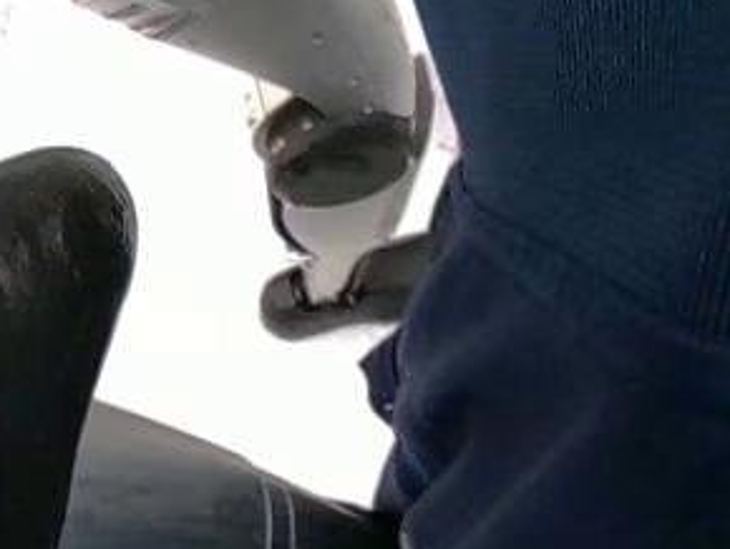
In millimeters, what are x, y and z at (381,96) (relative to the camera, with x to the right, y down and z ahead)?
(7, -77, 443)

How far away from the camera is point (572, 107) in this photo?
0.085m

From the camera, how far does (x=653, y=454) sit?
0.265 feet

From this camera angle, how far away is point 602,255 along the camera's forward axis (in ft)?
0.278

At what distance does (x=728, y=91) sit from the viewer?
0.072m

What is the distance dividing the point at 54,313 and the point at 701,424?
1.96 inches

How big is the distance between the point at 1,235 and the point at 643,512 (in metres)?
0.055

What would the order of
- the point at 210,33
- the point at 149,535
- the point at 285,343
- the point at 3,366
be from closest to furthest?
1. the point at 3,366
2. the point at 149,535
3. the point at 210,33
4. the point at 285,343

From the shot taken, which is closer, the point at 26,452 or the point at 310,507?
the point at 26,452

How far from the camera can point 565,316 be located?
0.295 ft

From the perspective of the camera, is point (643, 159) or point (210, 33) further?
point (210, 33)

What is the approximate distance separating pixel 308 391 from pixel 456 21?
70.4cm

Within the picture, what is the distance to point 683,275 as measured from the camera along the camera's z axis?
7.8 centimetres

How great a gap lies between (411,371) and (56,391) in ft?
0.191

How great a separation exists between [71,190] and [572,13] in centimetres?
4.5

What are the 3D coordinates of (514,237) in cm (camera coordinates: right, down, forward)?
(1.4, -0.3, 9.6)

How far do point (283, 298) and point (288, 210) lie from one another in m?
0.235

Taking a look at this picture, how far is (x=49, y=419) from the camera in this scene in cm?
7.6

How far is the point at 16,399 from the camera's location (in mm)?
71

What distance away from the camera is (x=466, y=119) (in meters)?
0.101

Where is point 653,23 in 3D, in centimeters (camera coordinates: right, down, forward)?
(2.2, -1.9, 7.7)

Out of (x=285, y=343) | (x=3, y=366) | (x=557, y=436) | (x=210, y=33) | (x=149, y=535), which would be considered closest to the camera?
(x=3, y=366)

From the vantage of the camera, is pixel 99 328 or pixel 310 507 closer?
pixel 99 328
